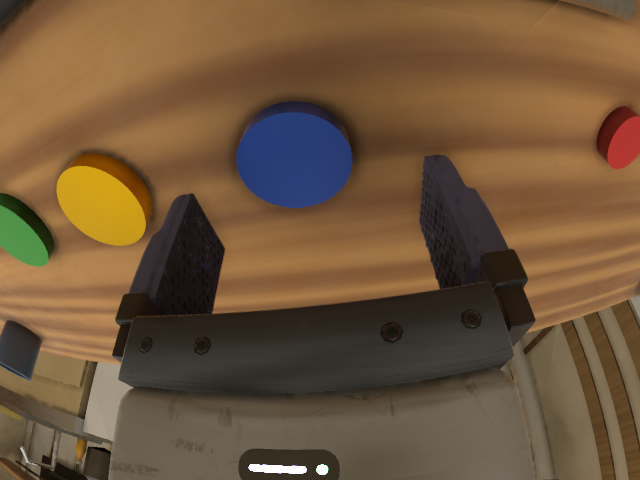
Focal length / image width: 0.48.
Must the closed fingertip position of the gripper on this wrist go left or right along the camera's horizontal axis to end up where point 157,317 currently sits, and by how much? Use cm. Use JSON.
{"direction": "left", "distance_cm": 4.0}

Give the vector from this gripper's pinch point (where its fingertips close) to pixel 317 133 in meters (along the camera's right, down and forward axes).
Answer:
(0.003, -0.030, -0.008)

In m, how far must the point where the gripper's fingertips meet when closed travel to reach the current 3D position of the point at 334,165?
0.02

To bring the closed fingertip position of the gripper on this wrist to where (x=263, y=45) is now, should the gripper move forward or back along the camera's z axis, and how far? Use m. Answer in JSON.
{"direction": "back", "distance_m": 0.027}

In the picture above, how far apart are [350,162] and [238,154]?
0.05 m

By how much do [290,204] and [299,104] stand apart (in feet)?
0.17

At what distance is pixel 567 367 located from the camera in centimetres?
113.1

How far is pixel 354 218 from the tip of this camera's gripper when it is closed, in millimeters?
52

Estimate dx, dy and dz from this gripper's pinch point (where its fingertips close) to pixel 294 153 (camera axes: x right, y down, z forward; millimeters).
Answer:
(-7, -23, -1)

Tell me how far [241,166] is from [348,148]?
0.05m

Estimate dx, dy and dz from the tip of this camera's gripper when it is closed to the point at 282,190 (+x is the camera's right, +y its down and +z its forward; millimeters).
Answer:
(-14, -9, 15)

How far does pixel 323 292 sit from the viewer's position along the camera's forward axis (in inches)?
9.29

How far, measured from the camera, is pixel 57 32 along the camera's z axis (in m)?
0.08

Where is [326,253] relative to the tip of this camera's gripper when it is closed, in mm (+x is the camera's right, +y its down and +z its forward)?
(8, 23, 70)

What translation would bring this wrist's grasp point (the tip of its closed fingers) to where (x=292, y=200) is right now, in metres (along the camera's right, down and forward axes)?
(-0.010, -0.005, 0.020)

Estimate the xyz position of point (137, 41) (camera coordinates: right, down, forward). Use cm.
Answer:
(-7.6, -8.3, 9.5)

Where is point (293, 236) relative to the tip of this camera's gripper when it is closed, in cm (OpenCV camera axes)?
(-1.3, 1.2, 5.7)

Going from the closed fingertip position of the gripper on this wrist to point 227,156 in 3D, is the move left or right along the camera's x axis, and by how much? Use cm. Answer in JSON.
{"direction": "left", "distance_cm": 4.2}

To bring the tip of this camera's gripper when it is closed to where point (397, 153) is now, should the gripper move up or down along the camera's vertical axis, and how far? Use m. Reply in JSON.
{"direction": "up", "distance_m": 0.028}

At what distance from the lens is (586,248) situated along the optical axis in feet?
0.68
